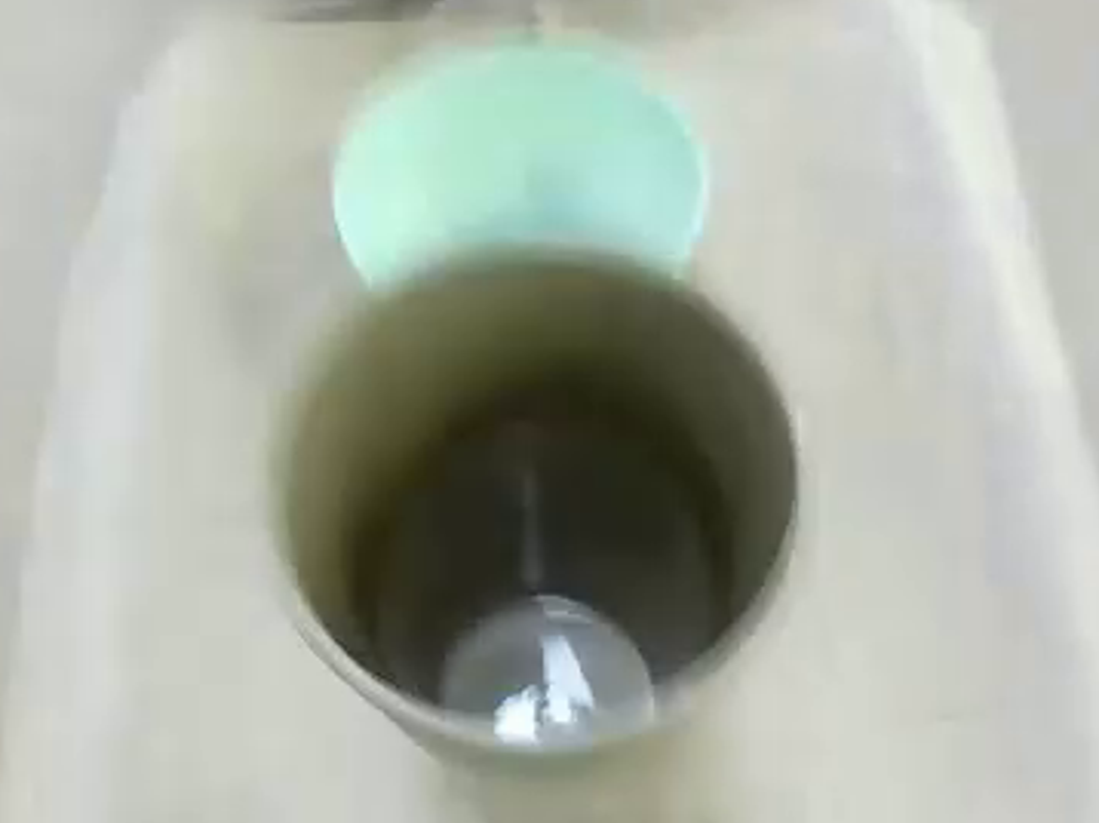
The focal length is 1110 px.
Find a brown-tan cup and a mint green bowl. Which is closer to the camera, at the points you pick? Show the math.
Brown-tan cup: at (532, 508), depth ≈ 26.6 cm
Mint green bowl: at (520, 161), depth ≈ 34.6 cm
Compare the depths: 26.6 < 34.6
Closer to the camera: brown-tan cup
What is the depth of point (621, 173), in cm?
33.0
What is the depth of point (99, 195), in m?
0.421
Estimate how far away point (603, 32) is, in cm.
39.1
